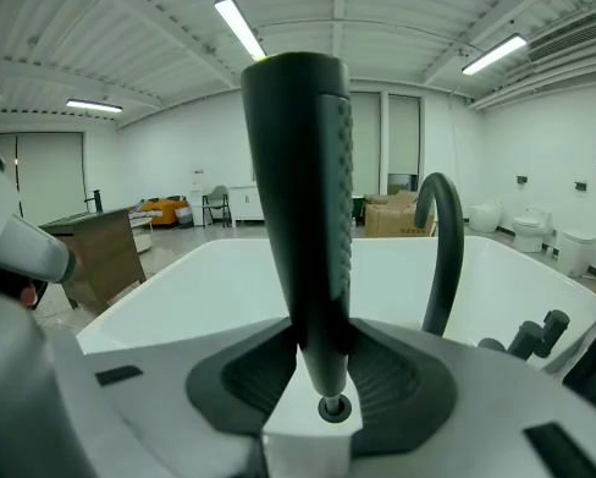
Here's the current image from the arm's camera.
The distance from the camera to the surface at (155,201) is 3.84 m.
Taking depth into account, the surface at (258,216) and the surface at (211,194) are 1.21 m apart.
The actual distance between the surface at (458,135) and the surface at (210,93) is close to 5.16 m.
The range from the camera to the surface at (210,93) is 2.97 m.
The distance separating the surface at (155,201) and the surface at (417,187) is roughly 5.89 m.
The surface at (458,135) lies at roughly 2.57 m from the camera.
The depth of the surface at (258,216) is 3.29 m.
